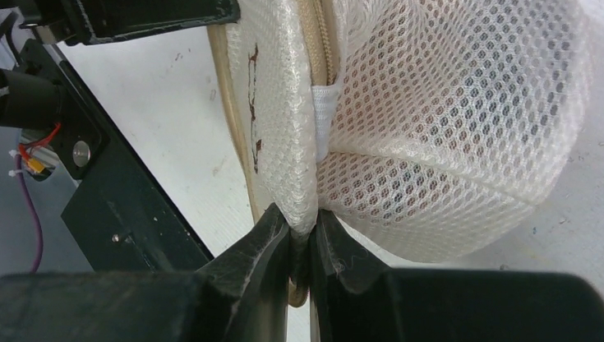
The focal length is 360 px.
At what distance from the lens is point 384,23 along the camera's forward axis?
0.163 m

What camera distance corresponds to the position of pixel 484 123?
0.142m

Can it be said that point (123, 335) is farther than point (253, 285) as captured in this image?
No

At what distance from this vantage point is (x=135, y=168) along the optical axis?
1.255 ft

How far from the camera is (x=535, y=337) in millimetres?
30

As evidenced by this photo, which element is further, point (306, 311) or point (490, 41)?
point (306, 311)

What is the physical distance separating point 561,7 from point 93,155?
0.432 metres

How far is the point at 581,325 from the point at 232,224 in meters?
0.312

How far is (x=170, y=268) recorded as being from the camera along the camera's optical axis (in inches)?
14.11

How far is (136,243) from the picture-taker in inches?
14.90

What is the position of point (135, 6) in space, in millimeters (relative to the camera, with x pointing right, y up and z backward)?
(-91, 90, -193)

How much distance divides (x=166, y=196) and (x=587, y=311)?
37.1cm

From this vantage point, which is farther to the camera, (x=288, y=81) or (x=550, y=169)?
(x=550, y=169)

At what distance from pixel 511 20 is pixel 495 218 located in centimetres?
8.5

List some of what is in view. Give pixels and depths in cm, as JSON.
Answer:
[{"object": "zip", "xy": [320, 36], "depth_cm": 9.6}]

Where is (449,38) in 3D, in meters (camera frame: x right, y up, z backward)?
(0.067, 0.061, -0.161)

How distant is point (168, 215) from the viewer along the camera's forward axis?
0.361m

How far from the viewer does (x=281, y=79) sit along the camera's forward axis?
0.336ft
